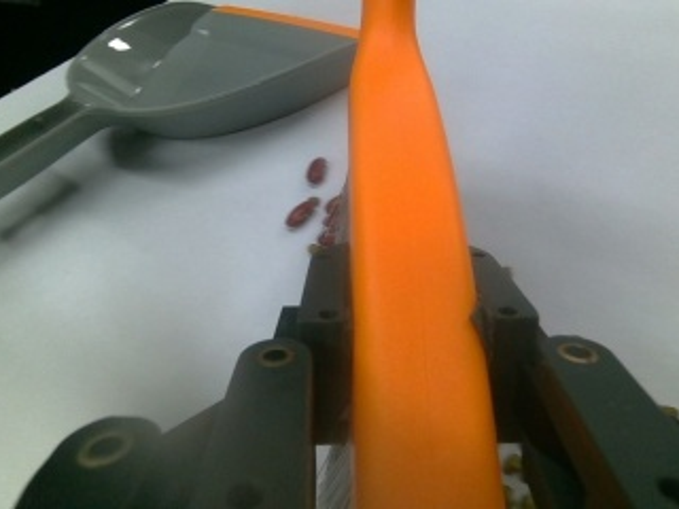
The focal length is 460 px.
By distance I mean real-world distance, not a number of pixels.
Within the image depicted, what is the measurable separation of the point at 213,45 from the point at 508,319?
310 mm

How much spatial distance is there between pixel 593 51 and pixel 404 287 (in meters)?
0.199

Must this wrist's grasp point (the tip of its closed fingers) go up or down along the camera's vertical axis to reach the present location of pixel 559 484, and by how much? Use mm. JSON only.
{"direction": "down", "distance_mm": 23}

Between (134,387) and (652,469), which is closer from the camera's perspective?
(652,469)

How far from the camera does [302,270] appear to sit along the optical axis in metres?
0.175

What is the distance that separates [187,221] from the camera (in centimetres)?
21.1

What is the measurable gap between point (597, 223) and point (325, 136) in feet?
0.418

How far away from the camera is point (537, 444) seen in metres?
0.066

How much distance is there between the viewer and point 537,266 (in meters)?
0.150

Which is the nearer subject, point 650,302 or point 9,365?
point 650,302

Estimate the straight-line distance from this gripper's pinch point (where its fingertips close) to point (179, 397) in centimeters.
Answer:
8.9

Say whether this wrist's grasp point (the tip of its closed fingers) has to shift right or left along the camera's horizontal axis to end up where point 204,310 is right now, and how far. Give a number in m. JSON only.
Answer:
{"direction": "left", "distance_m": 0.063}

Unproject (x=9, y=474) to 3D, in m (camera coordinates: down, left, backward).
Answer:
(0.072, 0.108, -0.154)

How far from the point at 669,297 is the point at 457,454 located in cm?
10.5

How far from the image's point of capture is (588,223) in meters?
0.155

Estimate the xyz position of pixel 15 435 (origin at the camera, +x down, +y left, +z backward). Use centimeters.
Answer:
(6.3, 11.2, -16.3)

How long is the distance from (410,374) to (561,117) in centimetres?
16.3

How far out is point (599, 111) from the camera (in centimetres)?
18.8

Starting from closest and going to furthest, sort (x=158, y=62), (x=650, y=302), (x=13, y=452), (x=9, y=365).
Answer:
(x=650, y=302) → (x=13, y=452) → (x=9, y=365) → (x=158, y=62)

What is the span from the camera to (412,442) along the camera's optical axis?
0.068m

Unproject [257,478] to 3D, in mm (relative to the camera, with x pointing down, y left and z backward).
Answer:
(23, 8, -48)

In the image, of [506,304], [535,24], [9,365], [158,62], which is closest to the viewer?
[506,304]

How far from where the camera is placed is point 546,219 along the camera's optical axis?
0.161 meters

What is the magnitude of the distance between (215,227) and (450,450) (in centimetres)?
15.9

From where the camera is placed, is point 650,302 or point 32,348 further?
point 32,348

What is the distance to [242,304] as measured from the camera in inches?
6.78

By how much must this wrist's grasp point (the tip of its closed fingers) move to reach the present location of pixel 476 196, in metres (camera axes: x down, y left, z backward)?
(-0.029, -0.040, -0.064)
